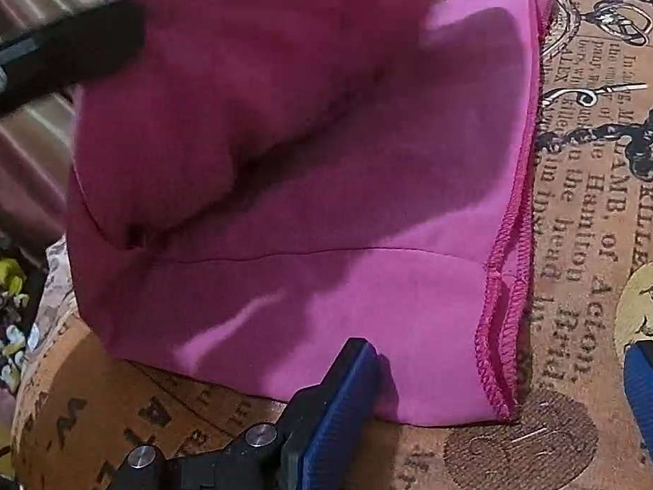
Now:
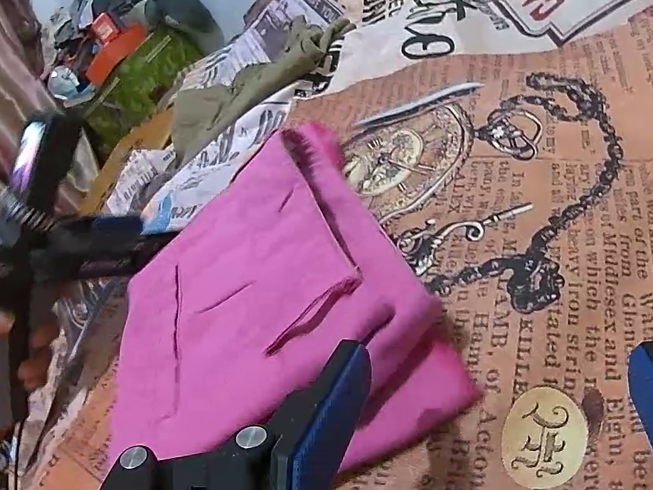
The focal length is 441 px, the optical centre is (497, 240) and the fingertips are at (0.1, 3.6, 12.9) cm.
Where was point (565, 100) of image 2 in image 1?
out of view
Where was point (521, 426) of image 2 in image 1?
[638, 303]
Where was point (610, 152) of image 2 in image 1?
out of view
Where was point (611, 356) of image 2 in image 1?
out of view
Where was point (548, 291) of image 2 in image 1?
out of view
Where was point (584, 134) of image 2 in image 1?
out of view
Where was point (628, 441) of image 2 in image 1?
out of view
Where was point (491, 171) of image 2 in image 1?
[601, 51]
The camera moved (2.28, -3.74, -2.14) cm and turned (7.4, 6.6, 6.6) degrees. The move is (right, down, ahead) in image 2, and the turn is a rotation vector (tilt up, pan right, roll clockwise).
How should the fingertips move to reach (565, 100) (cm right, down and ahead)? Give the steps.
Match in image 1: out of view, so can't triangulate
Depth by eye ≈ 30.0 cm
Right of the camera ≈ 4.8 cm
Down from the camera ≈ -10.0 cm
From the fingertips = (right, down, depth) - fingertips = (4.8, -10.0, 30.0) - (0.1, 3.6, 12.9) = (4.7, -13.6, 17.1) cm
Between the fingers? no
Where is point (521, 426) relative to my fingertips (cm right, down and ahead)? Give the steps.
Match in image 1: (638, 303)
Lens distortion: too large to triangulate
Depth by eye ≈ 15.3 cm
Right of the camera ≈ 0.9 cm
Down from the camera ≈ 6.9 cm
From the fingertips = (right, down, depth) - fingertips = (0.9, 6.9, 15.3) - (0.1, 3.6, 12.9) = (0.8, 3.3, 2.4) cm
Between the fingers? no
